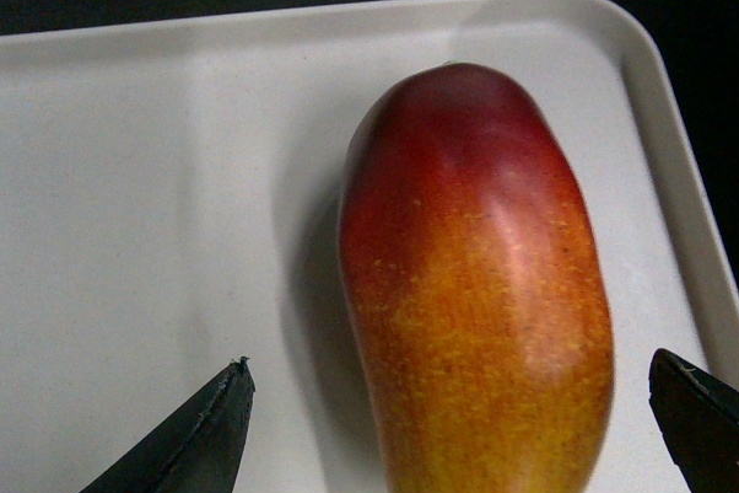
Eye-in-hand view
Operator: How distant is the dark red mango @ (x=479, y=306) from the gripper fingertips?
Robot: 16 mm
